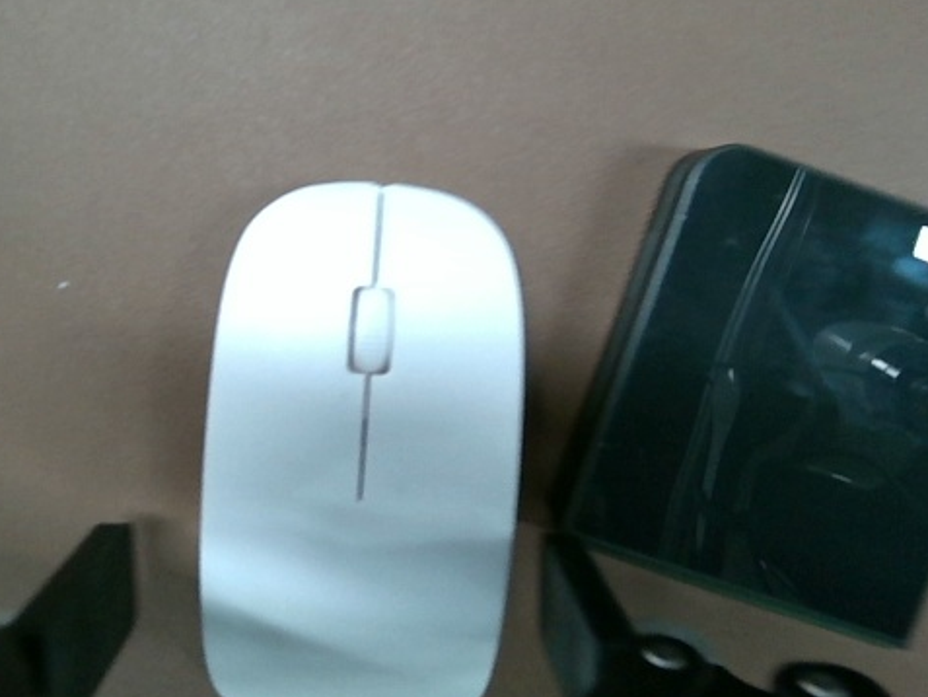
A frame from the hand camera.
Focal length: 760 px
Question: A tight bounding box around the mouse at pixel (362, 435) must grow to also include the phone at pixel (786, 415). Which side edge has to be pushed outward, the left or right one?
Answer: right

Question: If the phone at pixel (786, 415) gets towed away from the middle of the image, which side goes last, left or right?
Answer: left

